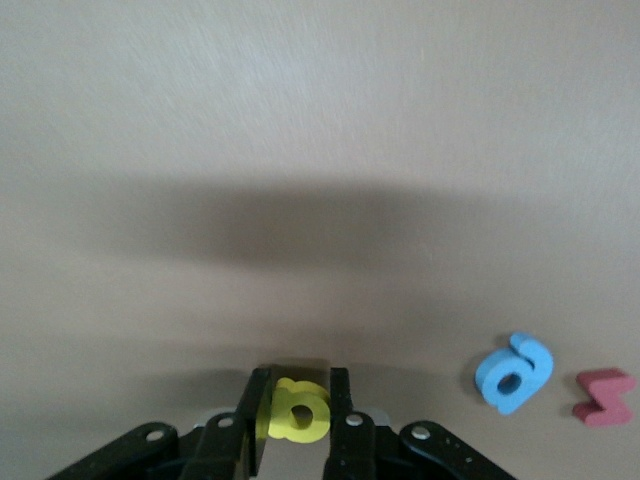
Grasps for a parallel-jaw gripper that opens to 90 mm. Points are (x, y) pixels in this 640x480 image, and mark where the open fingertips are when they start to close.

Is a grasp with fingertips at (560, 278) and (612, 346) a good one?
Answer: No

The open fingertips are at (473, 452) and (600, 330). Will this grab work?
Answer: No

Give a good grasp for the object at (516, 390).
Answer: [[461, 381], [558, 359]]

